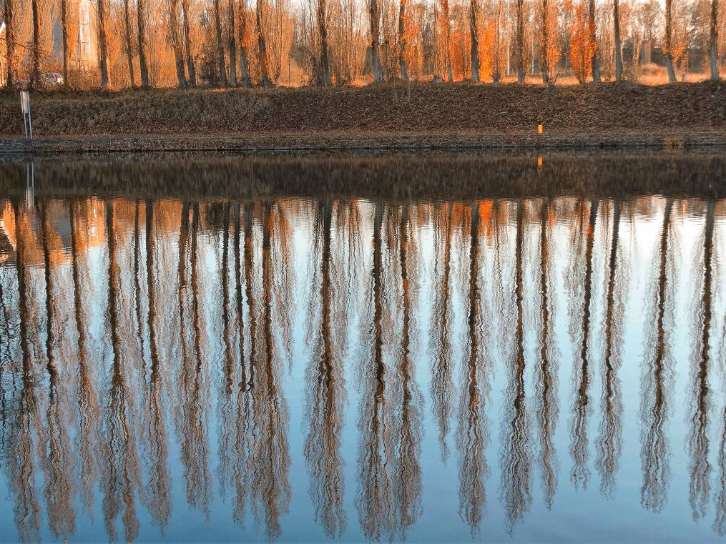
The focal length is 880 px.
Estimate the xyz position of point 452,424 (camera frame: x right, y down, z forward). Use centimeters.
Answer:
(69, 117, 675)

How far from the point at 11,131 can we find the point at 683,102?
105ft

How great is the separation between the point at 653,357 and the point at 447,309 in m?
2.58

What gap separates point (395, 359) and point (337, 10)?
151ft

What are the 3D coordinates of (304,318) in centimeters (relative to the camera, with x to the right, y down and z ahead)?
(-66, 52, 992)

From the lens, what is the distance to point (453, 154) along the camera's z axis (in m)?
34.6

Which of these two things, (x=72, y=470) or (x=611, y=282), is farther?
(x=611, y=282)

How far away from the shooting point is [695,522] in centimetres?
532

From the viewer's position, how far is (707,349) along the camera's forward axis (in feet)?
28.1

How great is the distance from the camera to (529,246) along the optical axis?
14005 millimetres

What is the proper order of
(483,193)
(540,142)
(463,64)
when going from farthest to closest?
(463,64) → (540,142) → (483,193)

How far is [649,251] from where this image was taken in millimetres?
13705

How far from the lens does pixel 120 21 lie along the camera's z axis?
2066 inches

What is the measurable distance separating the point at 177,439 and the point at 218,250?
7886 mm

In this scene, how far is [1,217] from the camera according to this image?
734 inches

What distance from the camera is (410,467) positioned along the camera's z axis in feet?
19.8

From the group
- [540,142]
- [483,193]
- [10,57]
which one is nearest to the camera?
[483,193]

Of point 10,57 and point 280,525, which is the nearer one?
point 280,525

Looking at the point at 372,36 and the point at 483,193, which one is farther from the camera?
the point at 372,36

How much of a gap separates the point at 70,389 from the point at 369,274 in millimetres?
5411

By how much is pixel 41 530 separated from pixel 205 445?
54.5 inches

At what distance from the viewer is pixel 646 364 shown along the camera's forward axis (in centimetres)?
814

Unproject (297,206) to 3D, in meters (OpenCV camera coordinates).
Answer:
(-1.44, -1.45, 19.45)
